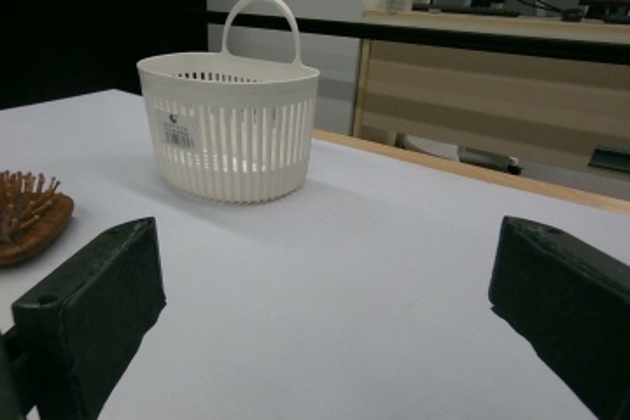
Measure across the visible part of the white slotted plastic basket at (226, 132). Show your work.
Physical size ≈ 14.0 cm
Opposite edges: (150, 122), (317, 87)
Size in the image = √((317 - 150)² + (122 - 87)²) = 171 px
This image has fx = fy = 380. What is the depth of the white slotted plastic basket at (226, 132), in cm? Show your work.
Distance from the camera = focal length · physical size / size in the image = 380 · 14.0 / 171 = 31.1 cm
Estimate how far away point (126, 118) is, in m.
0.52
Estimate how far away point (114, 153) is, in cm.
40.6
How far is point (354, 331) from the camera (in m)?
0.20
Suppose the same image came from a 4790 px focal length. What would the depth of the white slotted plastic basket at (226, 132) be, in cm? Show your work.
Distance from the camera = focal length · physical size / size in the image = 4790 · 14.0 / 171 = 392.2 cm
